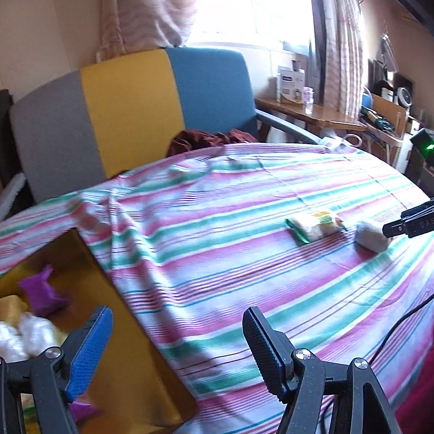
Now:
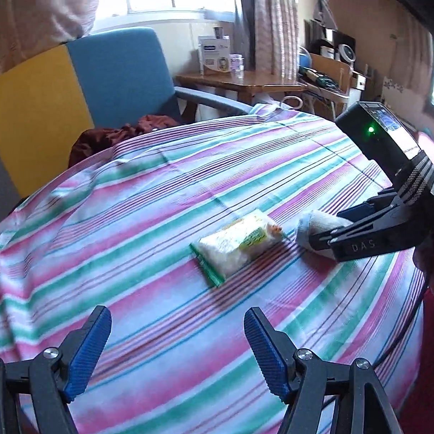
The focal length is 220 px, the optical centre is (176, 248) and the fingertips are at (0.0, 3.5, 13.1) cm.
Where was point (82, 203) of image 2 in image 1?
[201, 179]
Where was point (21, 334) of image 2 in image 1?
[148, 255]
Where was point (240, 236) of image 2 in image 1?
[318, 219]
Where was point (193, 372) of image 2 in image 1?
[289, 291]
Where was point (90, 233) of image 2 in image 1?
[209, 200]
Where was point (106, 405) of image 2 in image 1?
[227, 308]
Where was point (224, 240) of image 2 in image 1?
[308, 219]
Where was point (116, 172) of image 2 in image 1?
[227, 165]
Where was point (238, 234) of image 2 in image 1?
[317, 217]
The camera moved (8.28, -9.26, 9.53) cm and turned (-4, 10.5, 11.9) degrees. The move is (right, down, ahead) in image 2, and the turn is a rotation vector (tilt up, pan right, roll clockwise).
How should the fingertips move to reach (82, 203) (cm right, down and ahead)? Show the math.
Match in image 1: (201, 179)
Lens distortion: too large to triangulate
Estimated depth ≈ 30.2 cm
Right of the camera ≈ -14.1 cm
Down from the camera ≈ -6.8 cm
From the fingertips = (right, down, depth) − fingertips = (-14.1, -6.8, 30.2) − (0.0, 3.5, 13.1) = (-14.1, -10.3, 17.1) cm
Between the fingers? no
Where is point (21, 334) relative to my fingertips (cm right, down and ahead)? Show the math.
Match in image 1: (148, 255)
Lens distortion: too large to triangulate
Estimated depth ≈ 18.4 cm
Right of the camera ≈ -17.2 cm
Down from the camera ≈ 9.5 cm
From the fingertips = (right, down, depth) − fingertips = (-17.2, 9.5, 18.4) − (0.0, 3.5, 13.1) = (-17.2, 6.0, 5.3) cm
Between the fingers? no
